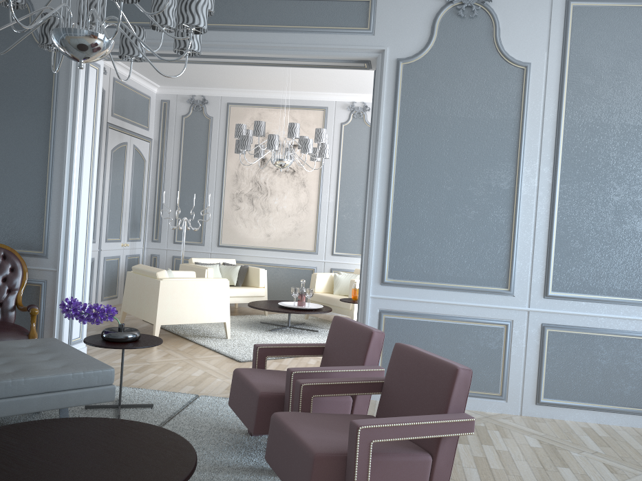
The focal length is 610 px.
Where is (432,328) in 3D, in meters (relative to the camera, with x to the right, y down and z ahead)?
(0.70, 0.55, 3.85)

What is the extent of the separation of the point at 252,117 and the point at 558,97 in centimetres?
465

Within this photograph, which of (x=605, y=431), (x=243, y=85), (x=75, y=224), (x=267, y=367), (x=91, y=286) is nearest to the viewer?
(x=605, y=431)

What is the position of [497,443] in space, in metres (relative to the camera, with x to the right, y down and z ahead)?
(0.94, 1.08, 3.24)

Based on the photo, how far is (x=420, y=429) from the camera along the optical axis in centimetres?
201

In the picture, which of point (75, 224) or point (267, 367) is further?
point (267, 367)

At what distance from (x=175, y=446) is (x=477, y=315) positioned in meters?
2.20

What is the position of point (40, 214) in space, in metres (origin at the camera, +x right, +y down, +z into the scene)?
(-1.93, -0.18, 4.19)

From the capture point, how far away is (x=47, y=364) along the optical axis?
9.17ft

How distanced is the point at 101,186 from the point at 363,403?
4.84 m

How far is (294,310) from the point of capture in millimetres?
6076

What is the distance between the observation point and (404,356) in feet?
7.95

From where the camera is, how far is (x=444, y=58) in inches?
151

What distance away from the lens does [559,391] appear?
12.3ft

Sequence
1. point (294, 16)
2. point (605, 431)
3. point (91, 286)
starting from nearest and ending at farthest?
1. point (605, 431)
2. point (294, 16)
3. point (91, 286)

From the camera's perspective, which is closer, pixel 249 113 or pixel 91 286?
pixel 91 286

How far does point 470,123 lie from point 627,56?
3.29ft

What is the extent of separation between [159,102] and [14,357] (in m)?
5.55

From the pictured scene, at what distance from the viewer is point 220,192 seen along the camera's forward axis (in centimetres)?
777

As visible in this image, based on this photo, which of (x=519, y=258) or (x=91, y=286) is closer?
(x=519, y=258)

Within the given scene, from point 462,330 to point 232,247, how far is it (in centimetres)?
442

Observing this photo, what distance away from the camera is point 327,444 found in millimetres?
2031

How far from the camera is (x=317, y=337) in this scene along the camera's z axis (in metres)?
5.95
